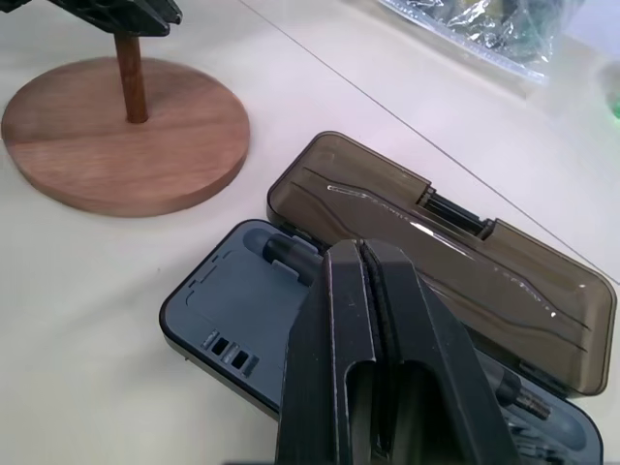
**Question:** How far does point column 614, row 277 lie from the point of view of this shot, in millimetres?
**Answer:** Close to 280mm.

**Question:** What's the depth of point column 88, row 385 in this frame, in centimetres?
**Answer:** It's roughly 15.9cm from the lens.

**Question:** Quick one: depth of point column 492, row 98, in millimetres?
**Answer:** Roughly 415mm from the viewpoint.

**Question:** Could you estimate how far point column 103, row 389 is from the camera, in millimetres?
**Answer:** Somewhere near 159mm.

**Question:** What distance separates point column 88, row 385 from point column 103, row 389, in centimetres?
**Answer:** Roughly 0.7cm.

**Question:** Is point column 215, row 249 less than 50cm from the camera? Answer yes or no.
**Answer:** yes

